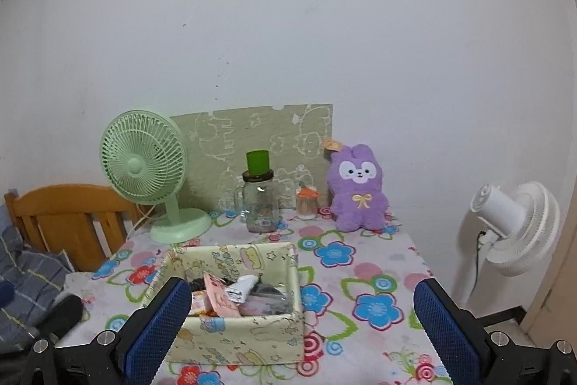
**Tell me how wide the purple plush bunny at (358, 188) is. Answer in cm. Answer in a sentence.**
The purple plush bunny at (358, 188) has a width of 13.3 centimetres.

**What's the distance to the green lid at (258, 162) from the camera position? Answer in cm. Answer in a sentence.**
The green lid at (258, 162) appears at a camera distance of 57.9 centimetres.

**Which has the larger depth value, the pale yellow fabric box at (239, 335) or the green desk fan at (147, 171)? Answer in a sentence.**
In this photo, of the pale yellow fabric box at (239, 335) and the green desk fan at (147, 171), the more distant one is the green desk fan.

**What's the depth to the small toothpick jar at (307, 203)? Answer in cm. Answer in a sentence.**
The distance from the camera to the small toothpick jar at (307, 203) is 66.6 centimetres.

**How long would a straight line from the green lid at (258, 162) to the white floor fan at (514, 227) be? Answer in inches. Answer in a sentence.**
The distance of the green lid at (258, 162) from the white floor fan at (514, 227) is about 27.5 inches.

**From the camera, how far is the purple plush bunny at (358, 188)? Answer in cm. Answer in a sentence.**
The range from the camera to the purple plush bunny at (358, 188) is 61.0 centimetres.

